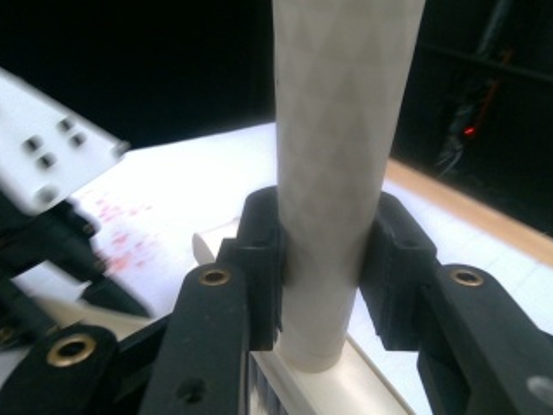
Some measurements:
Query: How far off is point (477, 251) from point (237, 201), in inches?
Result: 9.7
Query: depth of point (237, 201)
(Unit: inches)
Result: 15.4
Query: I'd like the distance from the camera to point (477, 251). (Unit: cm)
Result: 36.4
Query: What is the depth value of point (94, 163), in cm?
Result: 15.7
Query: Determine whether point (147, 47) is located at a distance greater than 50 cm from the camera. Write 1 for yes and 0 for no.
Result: 1
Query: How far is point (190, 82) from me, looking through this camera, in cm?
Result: 109.7
